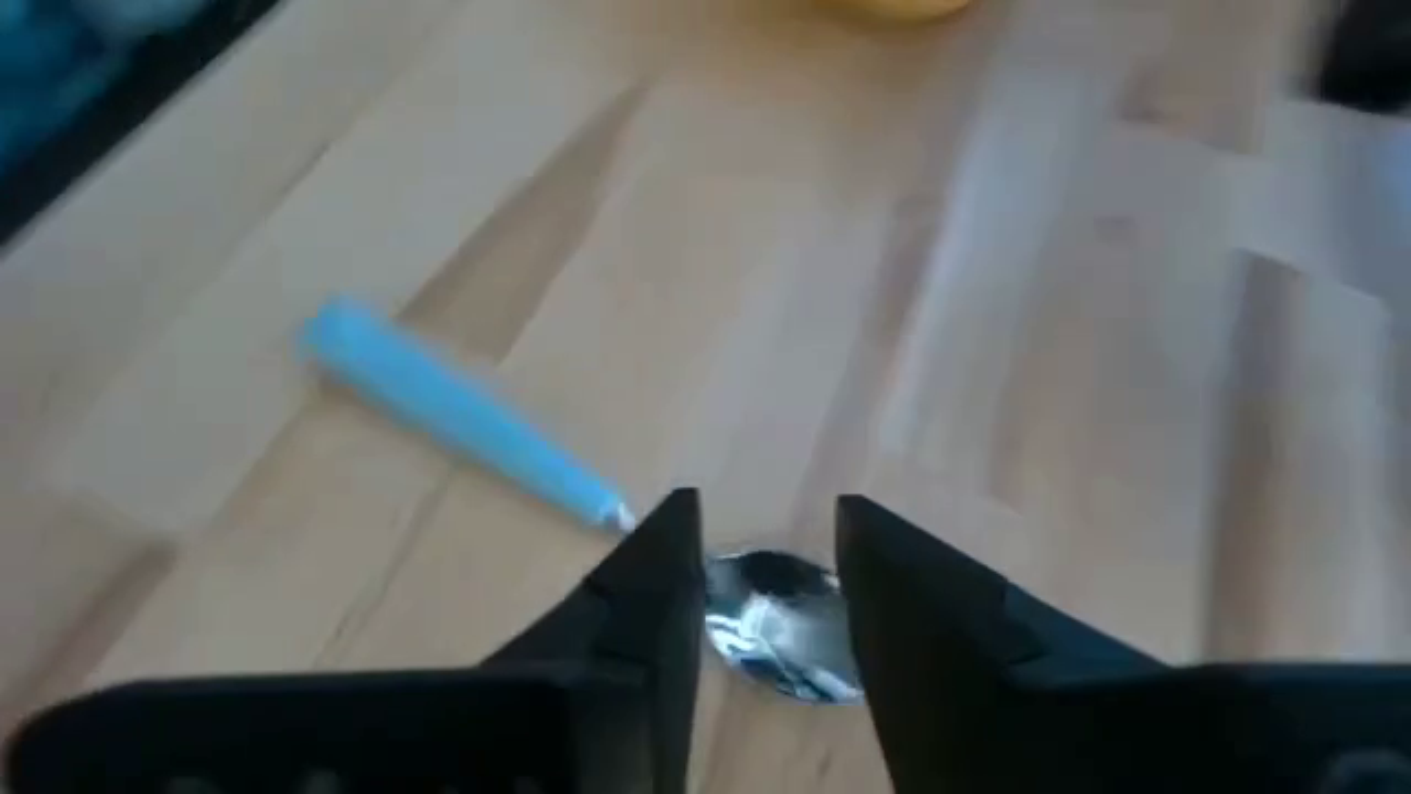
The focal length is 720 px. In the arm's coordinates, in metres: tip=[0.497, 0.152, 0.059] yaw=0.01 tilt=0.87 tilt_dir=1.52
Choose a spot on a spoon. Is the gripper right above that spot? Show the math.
Spoon: pixel (777, 614)
Spot straight below the gripper: (748, 606)
Offset right in the image ~ 0.007 m
Offset up in the image ~ -0.001 m
Image right, in the arm's axes = (cos(yaw), sin(yaw)) = (cos(0.01), sin(0.01)) = (1.000, 0.010)
Image up, in the arm's axes = (-sin(yaw), cos(yaw)) = (-0.010, 1.000)
Move = offset right * image right + offset up * image up = 0.007 * (1.000, 0.010) + (-0.001) * (-0.010, 1.000) = (0.007, -0.001) m
New position = tip + move = (0.497, 0.152) + (0.007, -0.001) = (0.504, 0.151) m
Length of the move = sqrt(0.007**2 + (-0.001)**2) = 0.007 m
Lined up (within 0.02 m)? 0.007 < 0.02, so yes
